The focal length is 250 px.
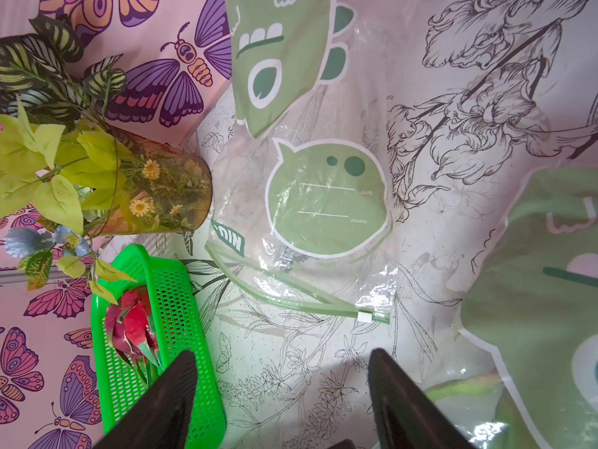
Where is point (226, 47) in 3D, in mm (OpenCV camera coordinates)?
(-127, -284, 426)

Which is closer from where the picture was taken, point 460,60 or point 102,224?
point 460,60

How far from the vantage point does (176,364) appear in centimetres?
8.3

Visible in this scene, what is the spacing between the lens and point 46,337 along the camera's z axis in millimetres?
704

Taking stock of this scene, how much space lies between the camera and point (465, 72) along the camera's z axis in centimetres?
26.0

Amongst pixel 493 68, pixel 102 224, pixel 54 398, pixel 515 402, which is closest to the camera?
pixel 515 402

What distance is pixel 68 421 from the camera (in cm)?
66.7

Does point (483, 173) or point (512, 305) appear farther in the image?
point (483, 173)

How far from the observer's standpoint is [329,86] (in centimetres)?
19.5

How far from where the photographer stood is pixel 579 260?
6.14 inches

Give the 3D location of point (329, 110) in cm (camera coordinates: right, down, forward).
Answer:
(2.2, -8.0, 19.4)

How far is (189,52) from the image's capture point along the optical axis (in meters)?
0.406

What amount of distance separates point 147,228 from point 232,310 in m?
0.189

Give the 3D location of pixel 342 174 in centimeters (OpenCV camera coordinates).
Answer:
(3.6, -3.9, 21.8)

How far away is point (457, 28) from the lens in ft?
0.869

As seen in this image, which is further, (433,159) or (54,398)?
(54,398)

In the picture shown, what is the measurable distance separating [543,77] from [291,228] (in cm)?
24.7

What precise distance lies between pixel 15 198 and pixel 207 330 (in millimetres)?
326

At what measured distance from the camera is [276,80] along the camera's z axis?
0.745 ft

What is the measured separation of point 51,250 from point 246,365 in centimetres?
33.0

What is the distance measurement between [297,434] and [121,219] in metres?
0.377

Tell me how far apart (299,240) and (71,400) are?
91.4 centimetres

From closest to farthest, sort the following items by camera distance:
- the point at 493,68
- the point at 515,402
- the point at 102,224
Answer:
the point at 515,402, the point at 493,68, the point at 102,224
